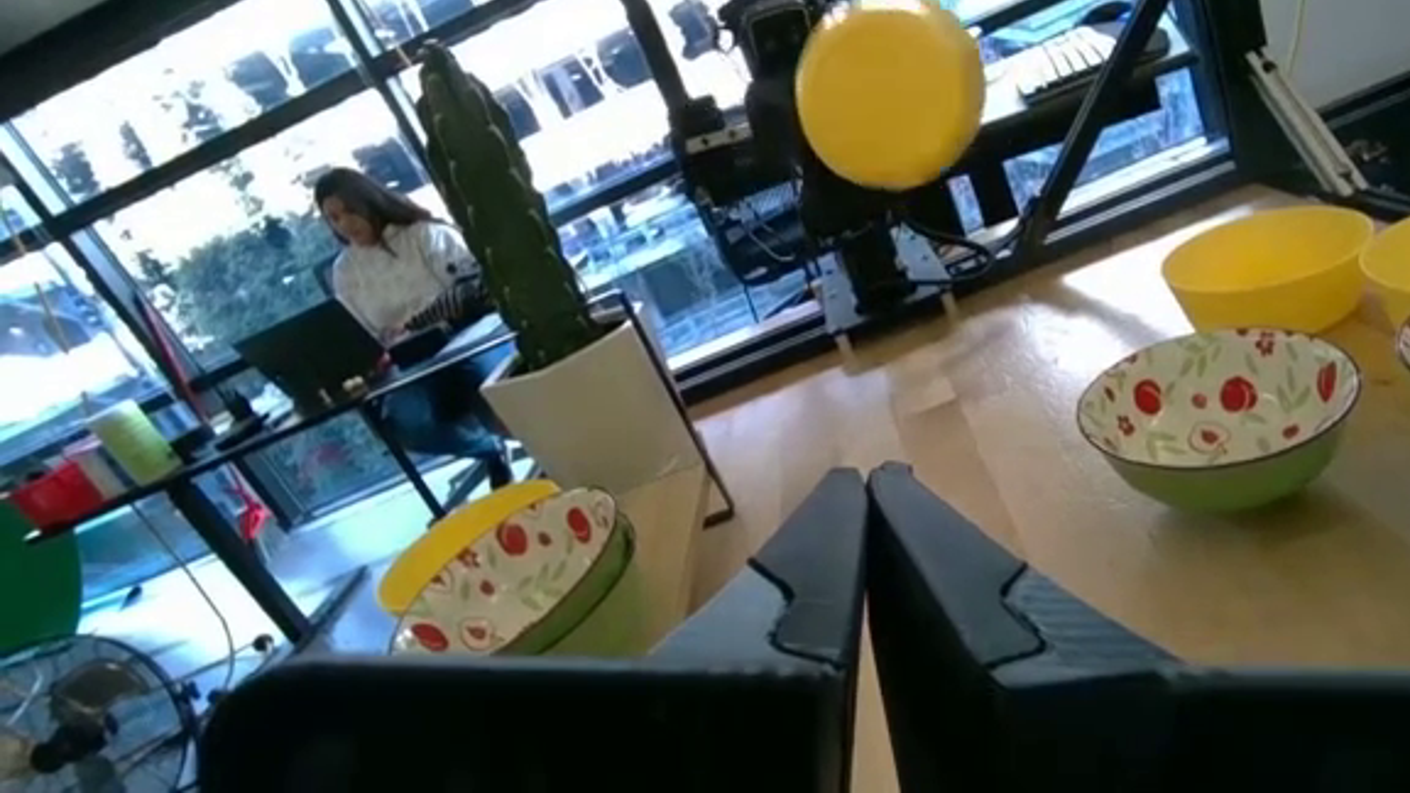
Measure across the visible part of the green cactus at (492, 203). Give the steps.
Physical span ≈ 5.9 cm
Opposite edges: (456, 221), (532, 185)
Apparent span = √((532 − 456)² + (221 − 185)²) = 84 px
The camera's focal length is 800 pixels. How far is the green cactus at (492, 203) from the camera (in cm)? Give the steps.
Distance from the camera = focal length × physical span / apparent span = 800 × 5.9 / 84 = 56.2 cm
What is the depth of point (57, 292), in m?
3.154
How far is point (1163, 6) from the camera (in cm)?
66.8
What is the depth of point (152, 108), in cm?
303.1
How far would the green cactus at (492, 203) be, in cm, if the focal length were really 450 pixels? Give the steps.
Distance from the camera = focal length × physical span / apparent span = 450 × 5.9 / 84 = 31.6 cm
